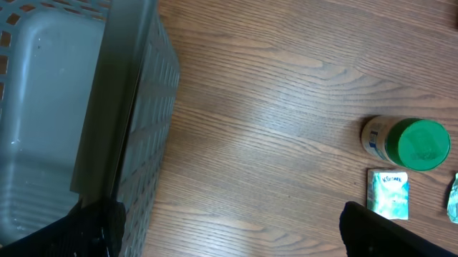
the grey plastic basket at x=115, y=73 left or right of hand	left
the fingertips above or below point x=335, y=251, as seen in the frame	above
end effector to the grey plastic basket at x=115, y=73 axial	1 inch
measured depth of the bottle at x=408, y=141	11 inches
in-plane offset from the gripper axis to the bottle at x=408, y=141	9 inches right and 3 inches down
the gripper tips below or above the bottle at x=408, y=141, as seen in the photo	below
